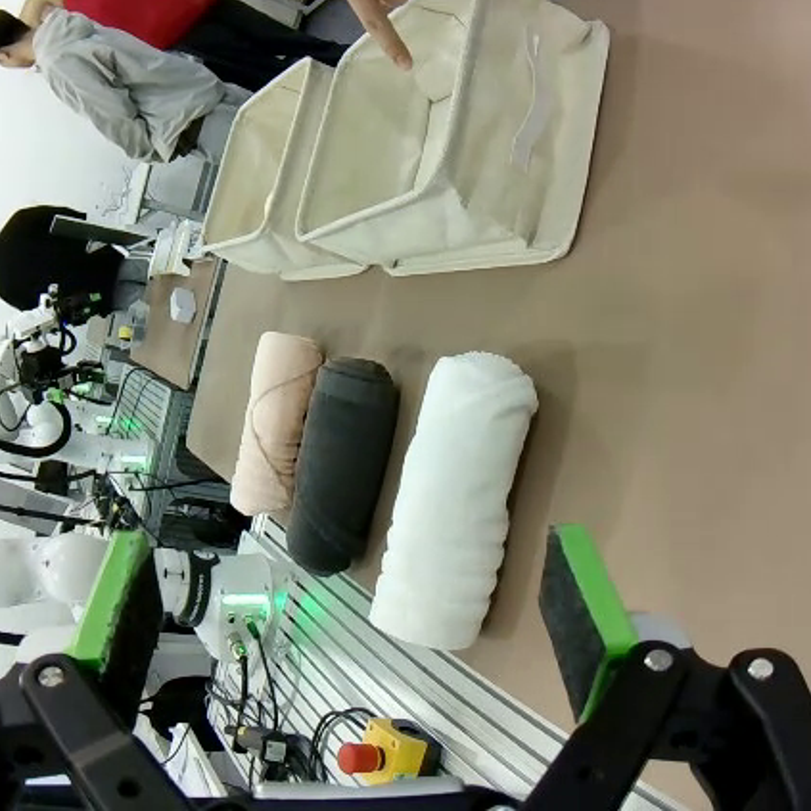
The width of the grey towel @ [340, 461] is 8 cm.
Tip to tip, the grey towel @ [340, 461] measures about 21 cm.
The white towel @ [453, 493] has a width of 8 cm.
The length of the white towel @ [453, 493] is about 21 cm.
Relative to the camera, the white towel @ [453, 493] sits at a depth of 47 cm.
